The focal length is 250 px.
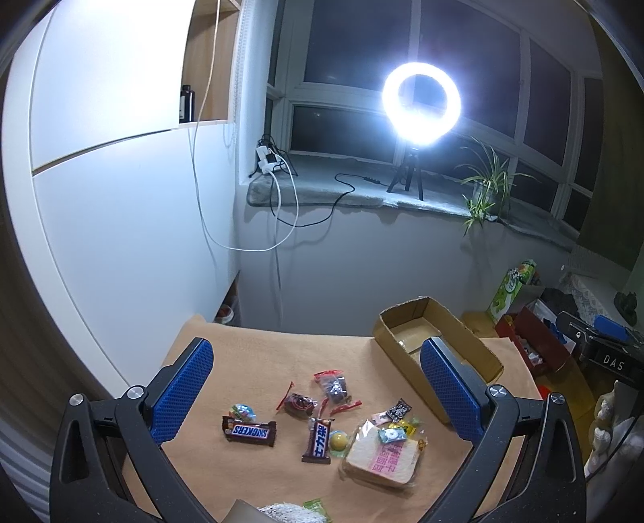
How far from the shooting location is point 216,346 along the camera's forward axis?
429 millimetres

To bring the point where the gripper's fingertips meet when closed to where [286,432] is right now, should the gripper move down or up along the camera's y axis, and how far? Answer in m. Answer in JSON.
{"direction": "down", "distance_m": 0.213}

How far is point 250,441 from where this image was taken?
28.4cm

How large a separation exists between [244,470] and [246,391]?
14.1cm

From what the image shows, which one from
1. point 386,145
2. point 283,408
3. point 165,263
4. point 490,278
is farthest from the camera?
point 386,145

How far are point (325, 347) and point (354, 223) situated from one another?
43.6 centimetres

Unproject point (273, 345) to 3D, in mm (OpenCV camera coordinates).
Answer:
(-84, 149, 451)

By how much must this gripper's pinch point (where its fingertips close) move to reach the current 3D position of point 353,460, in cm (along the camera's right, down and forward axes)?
(4.9, 22.0, 11.8)

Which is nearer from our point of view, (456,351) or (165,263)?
(165,263)

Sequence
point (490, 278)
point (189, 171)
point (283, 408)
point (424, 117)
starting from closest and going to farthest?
point (283, 408)
point (189, 171)
point (424, 117)
point (490, 278)

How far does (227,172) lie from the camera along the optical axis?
2.059ft

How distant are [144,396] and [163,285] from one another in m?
0.39

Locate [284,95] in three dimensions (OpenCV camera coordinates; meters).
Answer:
(-0.181, -0.960, 1.125)

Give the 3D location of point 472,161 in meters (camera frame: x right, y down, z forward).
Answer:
(1.020, -0.697, 1.276)

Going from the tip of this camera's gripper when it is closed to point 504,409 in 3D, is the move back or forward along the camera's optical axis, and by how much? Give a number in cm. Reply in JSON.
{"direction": "back", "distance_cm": 7.9}

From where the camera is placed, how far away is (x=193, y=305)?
1.694 ft

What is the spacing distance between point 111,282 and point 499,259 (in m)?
1.15

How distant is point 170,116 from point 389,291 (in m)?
0.86

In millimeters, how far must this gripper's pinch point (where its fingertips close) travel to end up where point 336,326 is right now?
906

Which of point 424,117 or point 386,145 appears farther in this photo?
point 386,145

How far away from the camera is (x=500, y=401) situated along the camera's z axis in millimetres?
55

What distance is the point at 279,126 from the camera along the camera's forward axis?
122.1 centimetres

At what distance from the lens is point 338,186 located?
2.516 ft

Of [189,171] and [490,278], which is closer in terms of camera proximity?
[189,171]

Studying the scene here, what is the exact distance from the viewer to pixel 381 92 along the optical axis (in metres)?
1.12

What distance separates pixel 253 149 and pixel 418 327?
77.8 centimetres

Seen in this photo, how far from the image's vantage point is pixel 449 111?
1.927ft
